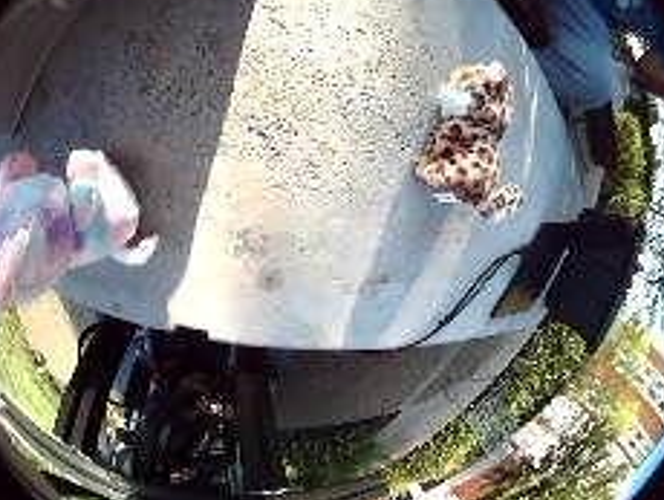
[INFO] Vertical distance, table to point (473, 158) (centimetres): 6.0
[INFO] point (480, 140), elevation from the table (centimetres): 5.6
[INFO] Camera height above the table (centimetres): 17.9
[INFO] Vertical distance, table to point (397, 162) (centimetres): 0.0
